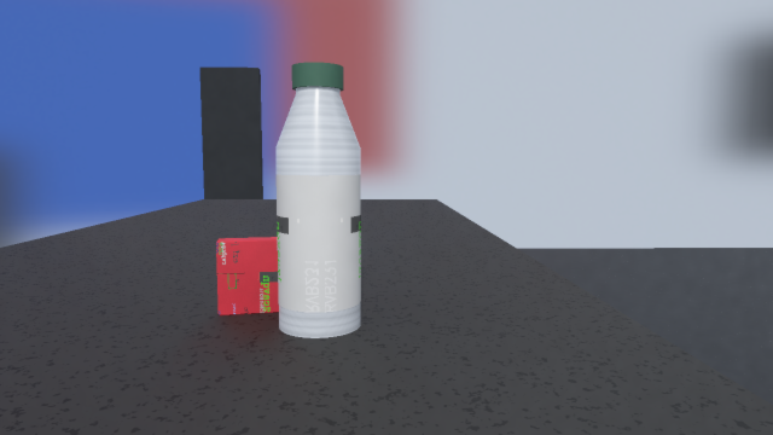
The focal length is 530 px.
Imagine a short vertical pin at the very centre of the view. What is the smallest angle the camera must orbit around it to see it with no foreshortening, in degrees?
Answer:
6
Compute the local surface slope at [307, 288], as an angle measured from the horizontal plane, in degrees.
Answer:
90
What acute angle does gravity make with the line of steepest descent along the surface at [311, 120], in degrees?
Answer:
21
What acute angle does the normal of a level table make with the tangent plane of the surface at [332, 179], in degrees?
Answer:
1
